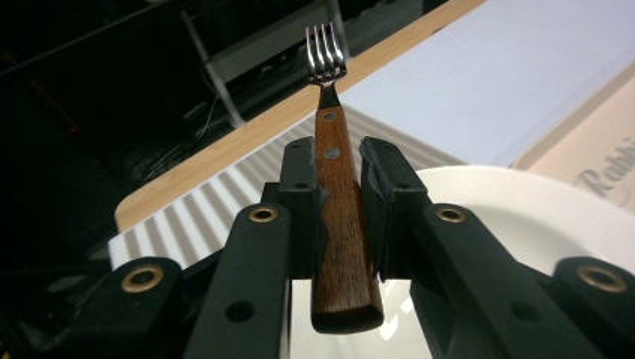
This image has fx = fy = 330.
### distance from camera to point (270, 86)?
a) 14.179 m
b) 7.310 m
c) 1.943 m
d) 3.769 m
c

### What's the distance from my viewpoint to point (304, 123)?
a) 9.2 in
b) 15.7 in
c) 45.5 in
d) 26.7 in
b

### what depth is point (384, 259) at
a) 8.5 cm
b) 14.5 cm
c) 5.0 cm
a

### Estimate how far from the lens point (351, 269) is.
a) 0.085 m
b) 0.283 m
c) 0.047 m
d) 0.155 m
a

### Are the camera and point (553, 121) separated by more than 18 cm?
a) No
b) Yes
b

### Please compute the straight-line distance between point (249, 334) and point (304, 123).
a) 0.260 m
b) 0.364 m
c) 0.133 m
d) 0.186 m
b

